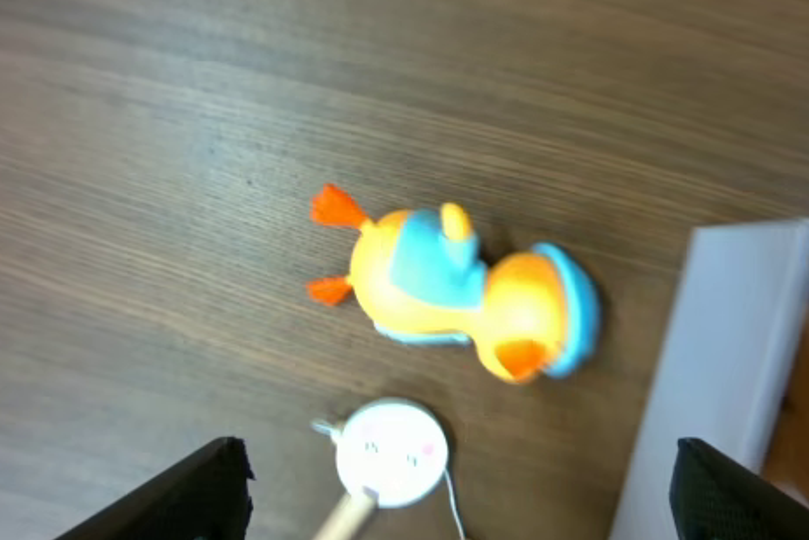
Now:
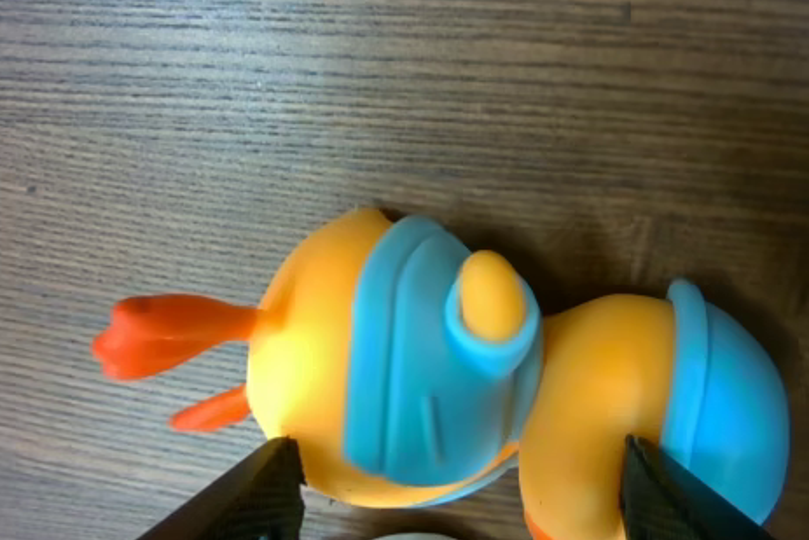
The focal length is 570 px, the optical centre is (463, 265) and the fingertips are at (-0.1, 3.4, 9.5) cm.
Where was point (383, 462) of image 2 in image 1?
[406, 284]
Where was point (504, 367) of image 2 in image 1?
[460, 258]
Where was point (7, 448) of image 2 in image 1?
[171, 326]
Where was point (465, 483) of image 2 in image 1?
[443, 316]
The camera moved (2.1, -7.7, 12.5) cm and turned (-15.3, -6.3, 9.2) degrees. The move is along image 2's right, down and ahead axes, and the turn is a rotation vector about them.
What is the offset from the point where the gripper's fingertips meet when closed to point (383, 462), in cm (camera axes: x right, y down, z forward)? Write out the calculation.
In image 1: (406, 284)
Lens distortion: small
With the camera's turn undone = (406, 284) rotated by (15.3, 6.3, -9.2) degrees = (460, 134)
Shift in y = 134 - 462 = -328 px
Pixels from centre = 134 - 265 = -131 px
Depth = (focal length * move down - pixels from centre * move ahead) / shift = (570 * (-7.7) - (-131) * 12.5) / (-328) = (-4389 - (-1637.5)) / (-328) = -2751.5 / (-328) = 8.4 cm
Right of the camera = (x - centre x) * depth / focal length = (383 - 463) * 8.4 / 570 = -1.2 cm
Down from the camera = (y - centre y) * depth / focal length = (462 - 265) * 8.4 / 570 = 2.9 cm
Offset = (right, down, depth) - fingertips = (-1.2, 2.9, 8.4) - (-0.1, 3.4, 9.5) = (-1.1, -0.5, -1.1) cm
Between the fingers? yes
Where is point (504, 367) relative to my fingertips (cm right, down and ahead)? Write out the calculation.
In image 1: (460, 258)
Lens distortion: small
With the camera's turn undone = (460, 258) rotated by (15.3, 6.3, -9.2) degrees = (510, 97)
Shift in y = 97 - 367 = -270 px
Pixels from centre = 97 - 265 = -168 px
Depth = (focal length * move down - pixels from centre * move ahead) / shift = (570 * (-7.7) - (-168) * 12.5) / (-270) = (-4389 - (-2100)) / (-270) = -2289 / (-270) = 8.5 cm
Right of the camera = (x - centre x) * depth / focal length = (504 - 463) * 8.5 / 570 = 0.6 cm
Down from the camera = (y - centre y) * depth / focal length = (367 - 265) * 8.5 / 570 = 1.5 cm
Offset = (right, down, depth) - fingertips = (0.6, 1.5, 8.5) - (-0.1, 3.4, 9.5) = (0.7, -1.9, -1.0) cm
Between the fingers? no
